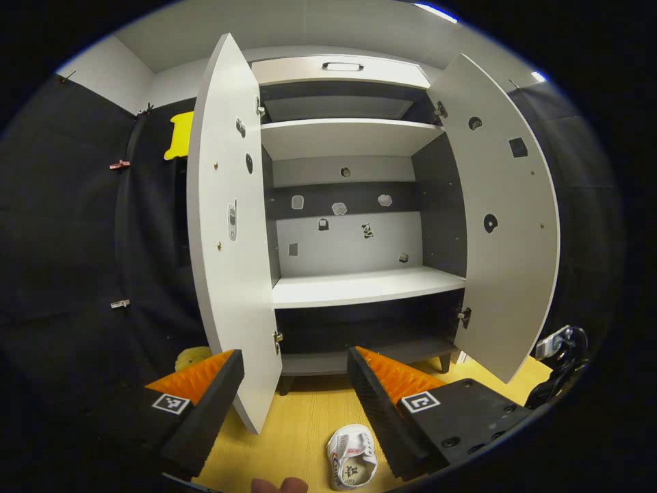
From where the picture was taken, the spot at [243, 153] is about 300 mm away.
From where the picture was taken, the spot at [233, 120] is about 247 mm away.
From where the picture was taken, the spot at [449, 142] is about 440 mm away.
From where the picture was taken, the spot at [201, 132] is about 162 mm away.
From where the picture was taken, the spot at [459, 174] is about 443 mm away.
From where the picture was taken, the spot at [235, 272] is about 245 mm away.
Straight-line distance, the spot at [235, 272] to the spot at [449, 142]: 585 mm.
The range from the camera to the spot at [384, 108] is 592 mm.
